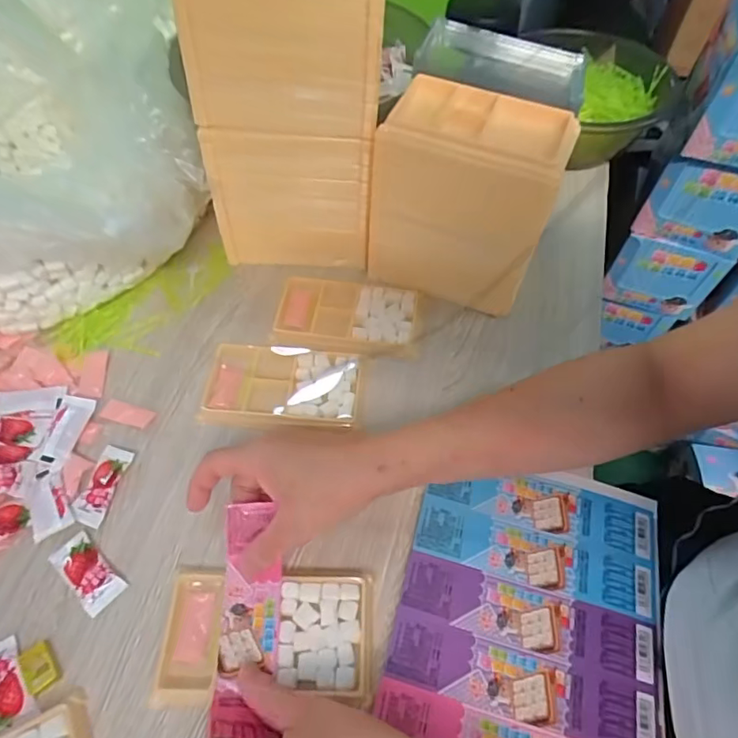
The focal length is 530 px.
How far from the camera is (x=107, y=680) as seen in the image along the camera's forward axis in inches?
12.97

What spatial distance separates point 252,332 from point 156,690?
0.926ft

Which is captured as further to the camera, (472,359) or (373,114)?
(472,359)

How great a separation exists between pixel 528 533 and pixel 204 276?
0.382 metres

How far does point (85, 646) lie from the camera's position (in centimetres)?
34.1

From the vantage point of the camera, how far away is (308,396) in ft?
1.430

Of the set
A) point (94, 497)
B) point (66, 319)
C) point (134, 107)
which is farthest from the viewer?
point (66, 319)

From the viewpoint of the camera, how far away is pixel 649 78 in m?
0.641

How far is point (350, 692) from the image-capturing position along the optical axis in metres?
0.319

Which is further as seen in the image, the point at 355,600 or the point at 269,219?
the point at 269,219

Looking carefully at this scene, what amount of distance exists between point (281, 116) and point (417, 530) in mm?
330

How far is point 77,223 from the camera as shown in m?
0.399

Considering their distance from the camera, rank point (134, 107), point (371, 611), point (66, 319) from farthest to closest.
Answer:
point (66, 319), point (134, 107), point (371, 611)

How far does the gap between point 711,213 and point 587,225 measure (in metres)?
0.257

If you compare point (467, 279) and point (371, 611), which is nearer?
point (371, 611)

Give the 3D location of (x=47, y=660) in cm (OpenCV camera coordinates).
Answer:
(-20.2, 18.2, 33.1)

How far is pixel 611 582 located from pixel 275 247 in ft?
1.322

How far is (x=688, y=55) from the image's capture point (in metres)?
2.226

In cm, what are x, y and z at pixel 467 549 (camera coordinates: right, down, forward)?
(7.0, 12.8, 37.4)

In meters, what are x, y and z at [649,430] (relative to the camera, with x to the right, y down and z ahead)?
(0.193, 0.042, 0.363)

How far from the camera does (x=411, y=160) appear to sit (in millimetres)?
399

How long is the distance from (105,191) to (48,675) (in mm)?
363

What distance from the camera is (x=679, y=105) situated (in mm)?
691
